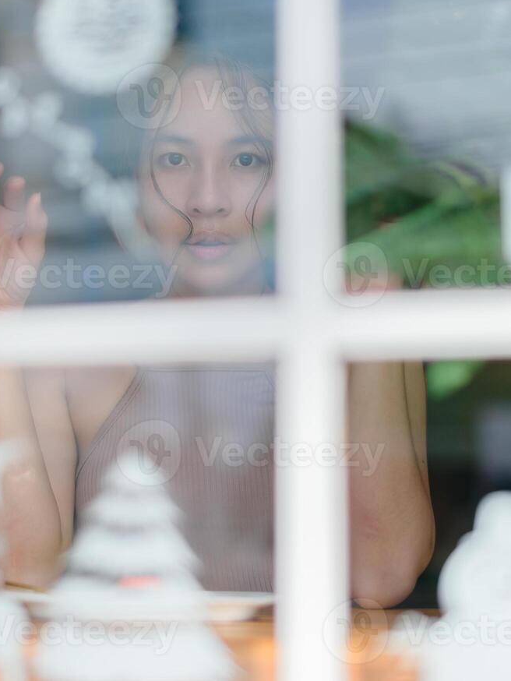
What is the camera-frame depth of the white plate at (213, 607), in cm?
93.3
